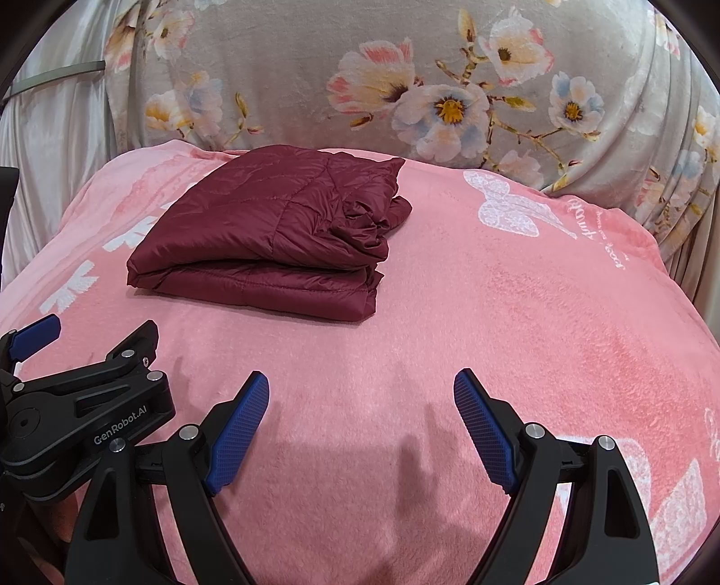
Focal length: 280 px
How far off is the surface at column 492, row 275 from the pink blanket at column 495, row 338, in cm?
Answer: 9.4
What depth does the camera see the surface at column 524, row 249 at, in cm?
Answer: 32.2
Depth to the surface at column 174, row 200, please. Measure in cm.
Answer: 42.2
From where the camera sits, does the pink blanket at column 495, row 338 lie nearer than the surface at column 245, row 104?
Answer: yes
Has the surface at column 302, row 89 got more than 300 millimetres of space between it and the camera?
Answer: yes
